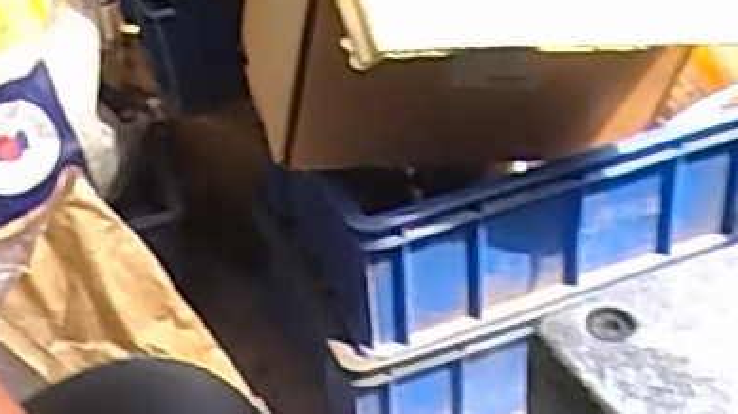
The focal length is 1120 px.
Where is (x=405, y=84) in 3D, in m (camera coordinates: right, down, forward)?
(0.029, -0.098, 0.890)

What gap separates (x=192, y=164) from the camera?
1.14 m

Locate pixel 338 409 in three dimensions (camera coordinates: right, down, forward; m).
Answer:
(-0.027, 0.172, 0.969)

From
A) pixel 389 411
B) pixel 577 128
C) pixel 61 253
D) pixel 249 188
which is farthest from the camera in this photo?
pixel 249 188

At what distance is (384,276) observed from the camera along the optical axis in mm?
877

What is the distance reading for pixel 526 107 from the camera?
0.86 metres

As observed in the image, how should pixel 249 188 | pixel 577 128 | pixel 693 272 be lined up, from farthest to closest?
1. pixel 249 188
2. pixel 577 128
3. pixel 693 272

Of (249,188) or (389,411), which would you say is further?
(249,188)

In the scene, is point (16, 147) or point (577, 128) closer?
point (577, 128)

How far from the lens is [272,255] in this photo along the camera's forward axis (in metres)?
1.08

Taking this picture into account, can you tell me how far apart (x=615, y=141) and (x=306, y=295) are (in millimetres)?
313

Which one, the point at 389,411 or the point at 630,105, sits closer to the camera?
the point at 630,105

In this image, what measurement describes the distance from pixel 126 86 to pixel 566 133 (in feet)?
1.63

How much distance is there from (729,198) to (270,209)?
16.51 inches

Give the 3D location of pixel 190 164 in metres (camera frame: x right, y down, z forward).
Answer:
(-0.184, -0.044, 1.144)

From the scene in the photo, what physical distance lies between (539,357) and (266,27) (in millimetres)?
419

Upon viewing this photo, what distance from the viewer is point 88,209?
0.77 meters

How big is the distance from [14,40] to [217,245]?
28.3 centimetres

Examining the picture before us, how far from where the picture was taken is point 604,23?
80.9 cm

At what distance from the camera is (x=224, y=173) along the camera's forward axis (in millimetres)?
1115

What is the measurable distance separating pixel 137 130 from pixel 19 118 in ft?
0.58

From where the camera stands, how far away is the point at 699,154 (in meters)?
0.94

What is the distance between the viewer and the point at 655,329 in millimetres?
517
